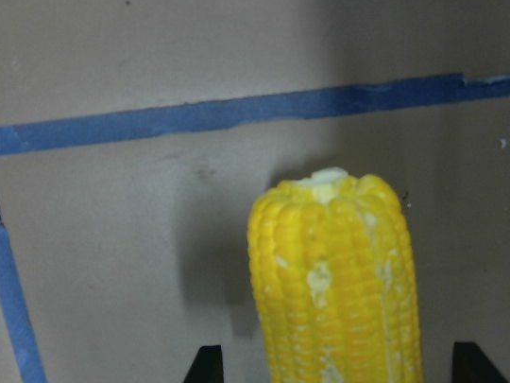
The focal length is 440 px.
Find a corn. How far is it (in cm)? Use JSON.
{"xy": [332, 281], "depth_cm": 12.2}
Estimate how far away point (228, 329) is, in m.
0.18
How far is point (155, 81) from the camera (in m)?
0.15
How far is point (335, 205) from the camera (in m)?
0.12
